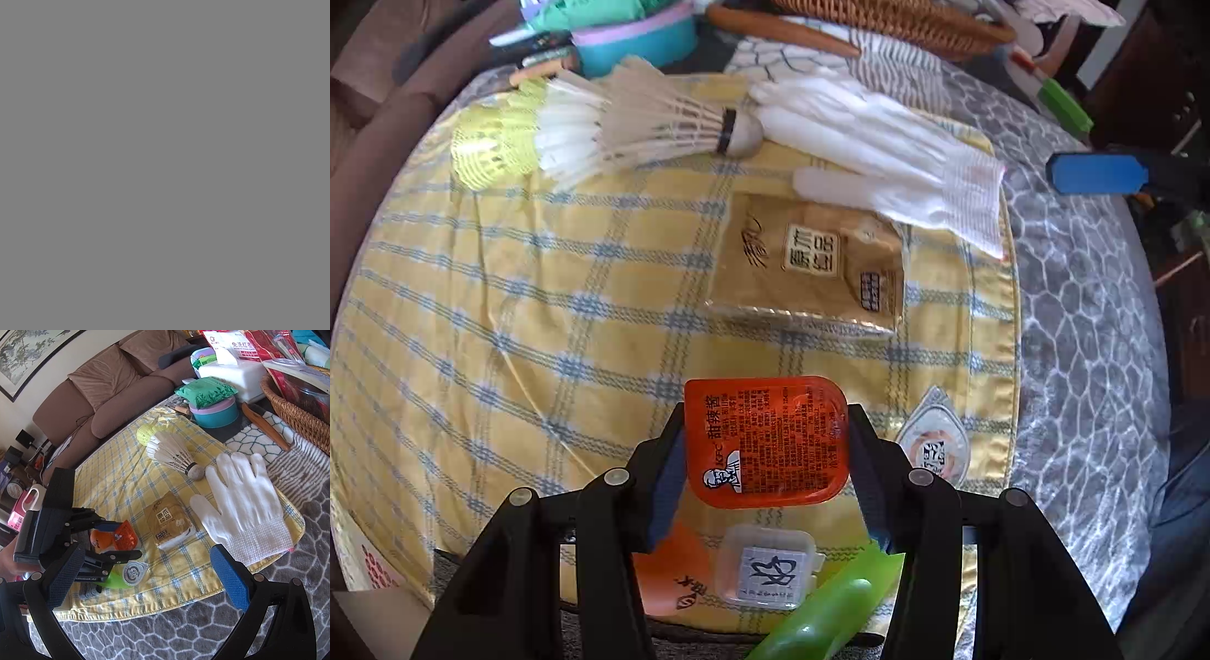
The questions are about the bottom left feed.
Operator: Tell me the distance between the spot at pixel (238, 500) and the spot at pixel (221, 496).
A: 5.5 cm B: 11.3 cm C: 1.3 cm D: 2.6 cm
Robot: D
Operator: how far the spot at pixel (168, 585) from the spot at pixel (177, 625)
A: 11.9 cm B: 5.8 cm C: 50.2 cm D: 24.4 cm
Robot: B
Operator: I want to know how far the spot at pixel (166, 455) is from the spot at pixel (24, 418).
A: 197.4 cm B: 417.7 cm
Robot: A
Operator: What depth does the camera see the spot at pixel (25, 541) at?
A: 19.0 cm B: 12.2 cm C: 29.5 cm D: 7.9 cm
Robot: B
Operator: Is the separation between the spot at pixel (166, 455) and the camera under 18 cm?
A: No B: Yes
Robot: A
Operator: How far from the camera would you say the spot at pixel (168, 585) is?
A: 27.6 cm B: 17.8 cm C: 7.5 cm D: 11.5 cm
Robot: B
